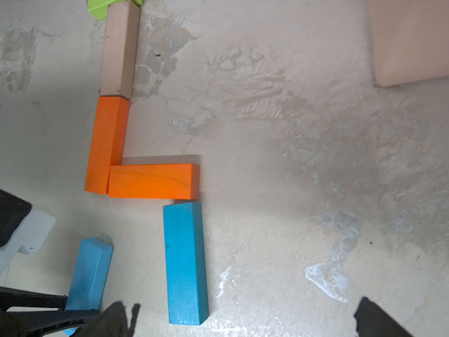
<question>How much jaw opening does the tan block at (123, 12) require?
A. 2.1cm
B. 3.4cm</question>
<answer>B</answer>
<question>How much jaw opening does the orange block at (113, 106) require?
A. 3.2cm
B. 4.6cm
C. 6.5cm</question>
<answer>A</answer>
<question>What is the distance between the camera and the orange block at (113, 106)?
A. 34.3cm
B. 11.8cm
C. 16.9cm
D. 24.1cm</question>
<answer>D</answer>
